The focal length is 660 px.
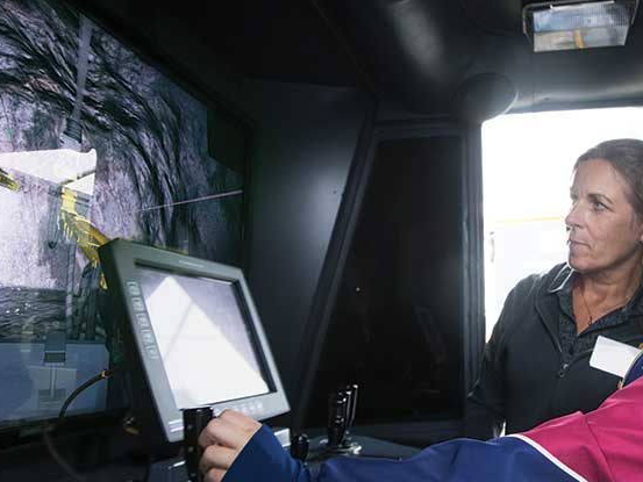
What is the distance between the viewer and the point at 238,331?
155cm

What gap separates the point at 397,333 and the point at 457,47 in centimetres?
112

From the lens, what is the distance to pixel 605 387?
1.60m

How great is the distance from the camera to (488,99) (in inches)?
93.4

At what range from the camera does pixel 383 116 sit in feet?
8.79

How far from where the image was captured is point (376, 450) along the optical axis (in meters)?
1.42

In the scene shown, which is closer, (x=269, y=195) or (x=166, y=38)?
(x=166, y=38)

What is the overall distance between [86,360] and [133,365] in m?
0.58

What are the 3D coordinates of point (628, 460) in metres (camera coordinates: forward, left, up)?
(0.73, -0.36, -0.26)

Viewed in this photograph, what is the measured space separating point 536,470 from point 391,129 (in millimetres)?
2069

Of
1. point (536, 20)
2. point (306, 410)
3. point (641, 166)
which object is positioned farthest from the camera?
point (306, 410)

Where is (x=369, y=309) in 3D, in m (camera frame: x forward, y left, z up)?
(2.63, -0.20, -0.28)

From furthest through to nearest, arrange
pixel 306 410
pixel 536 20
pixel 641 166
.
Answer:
1. pixel 306 410
2. pixel 536 20
3. pixel 641 166

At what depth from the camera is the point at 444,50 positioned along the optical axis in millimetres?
2257

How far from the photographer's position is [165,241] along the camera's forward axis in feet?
6.61

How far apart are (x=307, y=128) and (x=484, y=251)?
87cm

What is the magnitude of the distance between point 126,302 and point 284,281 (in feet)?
4.92

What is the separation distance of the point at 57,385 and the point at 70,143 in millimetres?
551

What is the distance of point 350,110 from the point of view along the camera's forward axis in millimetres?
2705

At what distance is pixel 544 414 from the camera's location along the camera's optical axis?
1.70 meters

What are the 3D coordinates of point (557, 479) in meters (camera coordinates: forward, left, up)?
(0.74, -0.28, -0.28)

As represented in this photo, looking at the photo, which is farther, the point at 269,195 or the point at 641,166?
the point at 269,195

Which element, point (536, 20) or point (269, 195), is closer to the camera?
point (536, 20)
